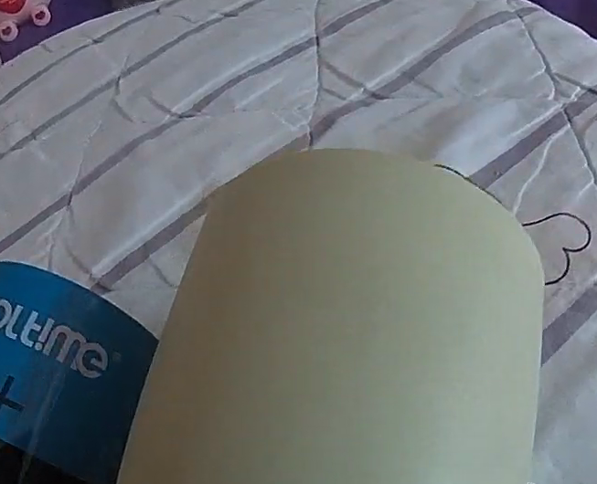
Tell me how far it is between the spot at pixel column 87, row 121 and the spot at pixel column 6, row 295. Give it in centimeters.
About 17.0 centimeters, straight-line.
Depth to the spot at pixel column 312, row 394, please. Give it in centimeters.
7.8 centimeters.
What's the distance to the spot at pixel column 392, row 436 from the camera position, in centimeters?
It's 7.5 centimeters away.
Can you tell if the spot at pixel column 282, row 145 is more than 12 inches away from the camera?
no
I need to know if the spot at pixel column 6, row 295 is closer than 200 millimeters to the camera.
yes
